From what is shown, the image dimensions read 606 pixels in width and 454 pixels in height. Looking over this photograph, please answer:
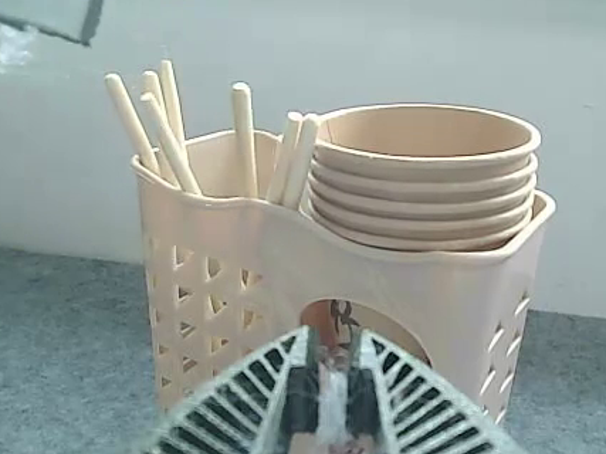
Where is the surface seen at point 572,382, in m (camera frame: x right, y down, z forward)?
(0.169, 0.098, 0.390)

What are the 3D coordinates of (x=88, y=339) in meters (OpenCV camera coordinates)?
(-0.137, 0.072, 0.426)

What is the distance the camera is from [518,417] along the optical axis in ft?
1.173

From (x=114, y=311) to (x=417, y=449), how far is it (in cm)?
39.5

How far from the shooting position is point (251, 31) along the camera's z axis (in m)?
0.450

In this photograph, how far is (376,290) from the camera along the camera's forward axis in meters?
0.191

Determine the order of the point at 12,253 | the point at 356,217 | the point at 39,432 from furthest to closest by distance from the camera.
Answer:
the point at 12,253
the point at 39,432
the point at 356,217

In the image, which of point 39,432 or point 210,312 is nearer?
point 210,312

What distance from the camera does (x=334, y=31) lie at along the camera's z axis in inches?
17.20

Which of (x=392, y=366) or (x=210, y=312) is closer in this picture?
(x=392, y=366)

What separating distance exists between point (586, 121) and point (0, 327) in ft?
1.354

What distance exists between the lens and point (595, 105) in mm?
415

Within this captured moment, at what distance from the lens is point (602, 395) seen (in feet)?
1.237

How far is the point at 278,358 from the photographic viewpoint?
128 millimetres

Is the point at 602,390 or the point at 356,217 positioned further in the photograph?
the point at 602,390

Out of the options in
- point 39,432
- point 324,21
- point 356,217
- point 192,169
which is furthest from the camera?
point 324,21

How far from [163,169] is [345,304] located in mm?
92

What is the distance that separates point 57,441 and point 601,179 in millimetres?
372

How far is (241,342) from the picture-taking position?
0.237 m

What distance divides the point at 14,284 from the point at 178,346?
0.285m

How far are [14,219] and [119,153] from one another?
11.4 centimetres

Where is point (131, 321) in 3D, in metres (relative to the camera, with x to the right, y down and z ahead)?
(-0.116, 0.064, 0.449)

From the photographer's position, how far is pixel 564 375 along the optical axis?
397 millimetres
